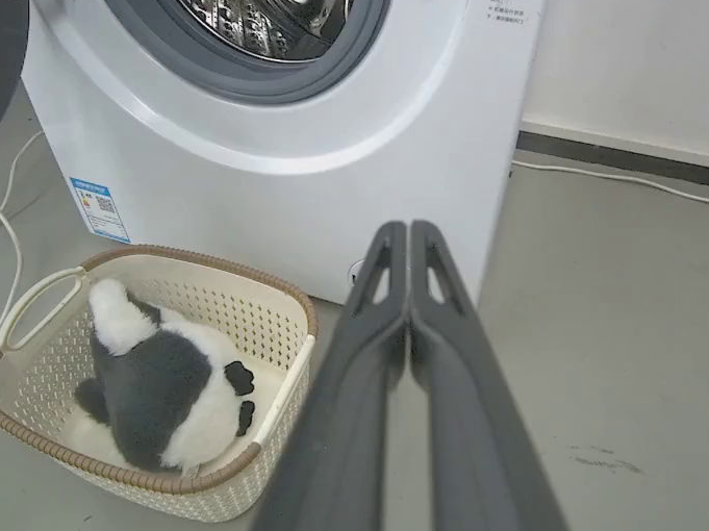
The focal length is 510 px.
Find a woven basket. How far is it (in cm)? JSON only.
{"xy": [220, 293], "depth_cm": 61.4}
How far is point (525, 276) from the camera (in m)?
0.806
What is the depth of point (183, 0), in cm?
60.1
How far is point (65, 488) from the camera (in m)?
0.536
